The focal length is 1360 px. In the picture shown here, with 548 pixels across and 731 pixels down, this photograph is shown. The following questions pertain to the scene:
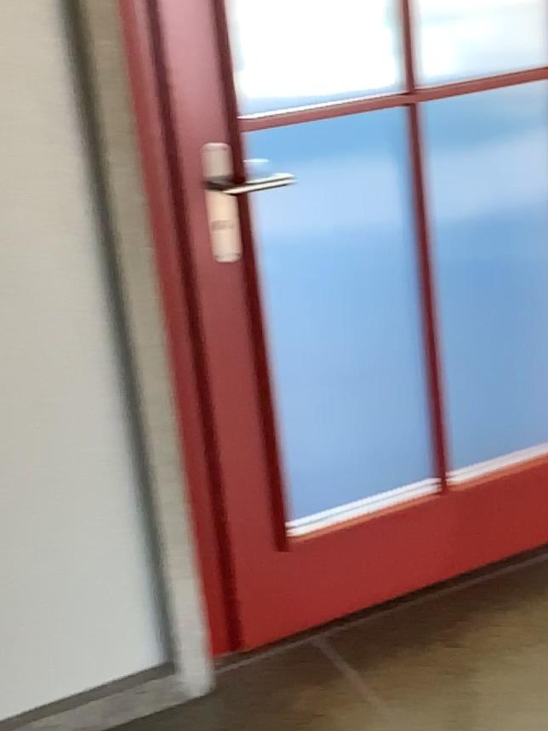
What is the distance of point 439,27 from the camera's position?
8.91ft

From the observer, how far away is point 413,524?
9.81 ft

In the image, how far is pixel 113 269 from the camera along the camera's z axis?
8.22ft

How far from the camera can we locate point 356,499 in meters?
2.91

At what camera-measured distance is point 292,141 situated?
2619 millimetres

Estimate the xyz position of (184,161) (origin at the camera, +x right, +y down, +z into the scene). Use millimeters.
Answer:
(-168, -381, 2541)

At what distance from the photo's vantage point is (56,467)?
2.58 meters

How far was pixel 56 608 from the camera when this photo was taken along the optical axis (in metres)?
2.65

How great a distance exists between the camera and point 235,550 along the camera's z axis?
283cm

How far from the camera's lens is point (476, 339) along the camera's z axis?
116 inches
